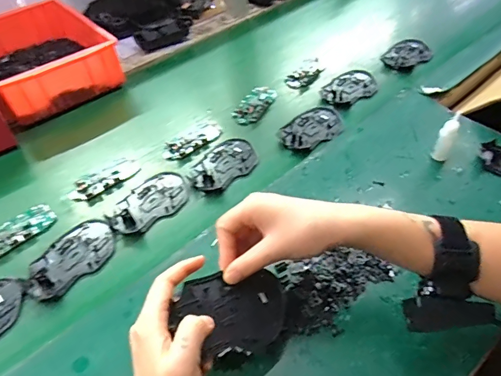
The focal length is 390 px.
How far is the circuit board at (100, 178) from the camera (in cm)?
55.5
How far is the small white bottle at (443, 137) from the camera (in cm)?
52.5
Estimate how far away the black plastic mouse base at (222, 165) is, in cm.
56.3
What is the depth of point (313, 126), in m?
0.60
